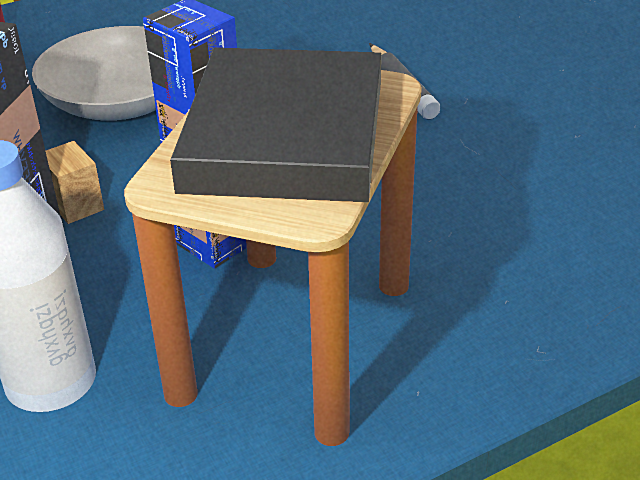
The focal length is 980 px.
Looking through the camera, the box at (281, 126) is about 514mm away.
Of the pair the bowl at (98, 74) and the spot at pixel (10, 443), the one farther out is the bowl at (98, 74).
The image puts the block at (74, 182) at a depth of 734mm.
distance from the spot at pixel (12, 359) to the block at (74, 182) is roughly 194mm
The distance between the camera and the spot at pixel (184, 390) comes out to 596mm.
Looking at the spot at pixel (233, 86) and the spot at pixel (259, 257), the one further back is the spot at pixel (259, 257).
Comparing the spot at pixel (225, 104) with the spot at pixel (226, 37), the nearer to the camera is the spot at pixel (225, 104).
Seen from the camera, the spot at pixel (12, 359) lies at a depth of 576mm.
